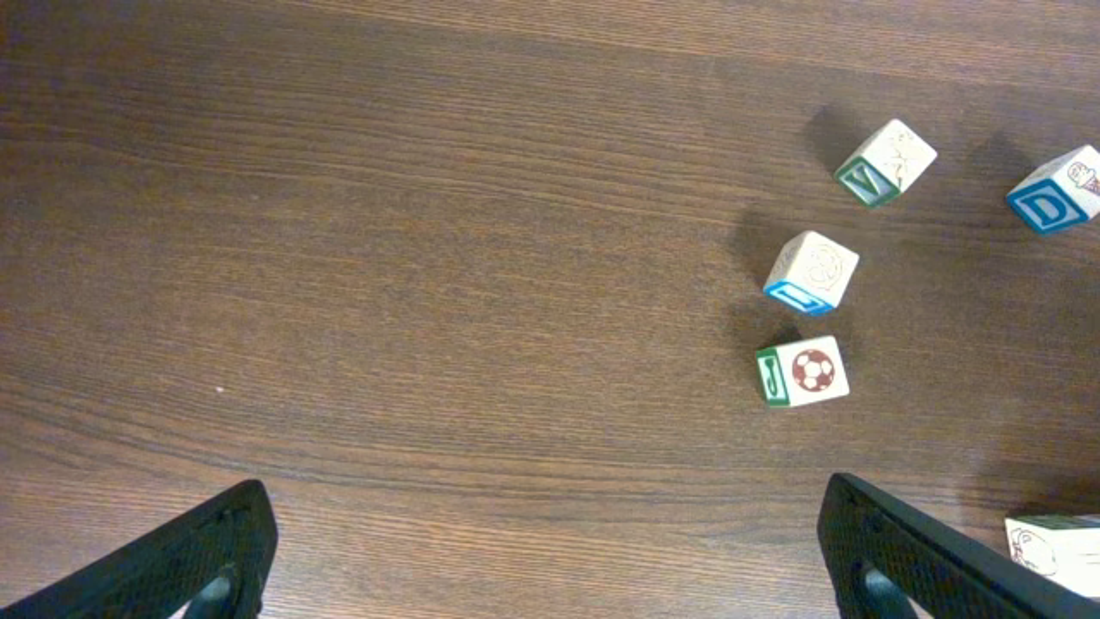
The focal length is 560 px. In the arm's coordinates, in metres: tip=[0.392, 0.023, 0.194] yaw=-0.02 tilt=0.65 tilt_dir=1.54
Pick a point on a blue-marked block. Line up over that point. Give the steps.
Blue-marked block: at (1040, 203)
Where the gripper would land: (545, 449)
Error right in the image ~ 0.273 m
Error up in the image ~ 0.135 m
Image right, in the arm's axes = (cos(yaw), sin(yaw)) = (cos(-0.02), sin(-0.02)) = (1.000, -0.020)
Image up, in the arm's axes = (-sin(yaw), cos(yaw)) = (0.020, 1.000)
Move = error right * image right + error up * image up = 0.273 * (1.000, -0.020) + 0.135 * (0.020, 1.000) = (0.276, 0.130) m
Target = tip + move = (0.392, 0.023) + (0.276, 0.130) = (0.668, 0.153) m
Length of the move = sqrt(0.276**2 + 0.130**2) = 0.305 m
Lined up already (within 0.02 m)? 0.305 >= 0.02, so no
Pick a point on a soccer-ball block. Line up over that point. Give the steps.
Soccer-ball block: at (803, 377)
Where the gripper would land: (545, 449)
Error right in the image ~ 0.126 m
Error up in the image ~ 0.038 m
Image right, in the arm's axes = (cos(yaw), sin(yaw)) = (cos(-0.02), sin(-0.02)) = (1.000, -0.020)
Image up, in the arm's axes = (-sin(yaw), cos(yaw)) = (0.020, 1.000)
Move = error right * image right + error up * image up = 0.126 * (1.000, -0.020) + 0.038 * (0.020, 1.000) = (0.127, 0.035) m
Target = tip + move = (0.392, 0.023) + (0.127, 0.035) = (0.519, 0.058) m
Length of the move = sqrt(0.127**2 + 0.035**2) = 0.132 m
Lined up already (within 0.02 m)? 0.132 >= 0.02, so no
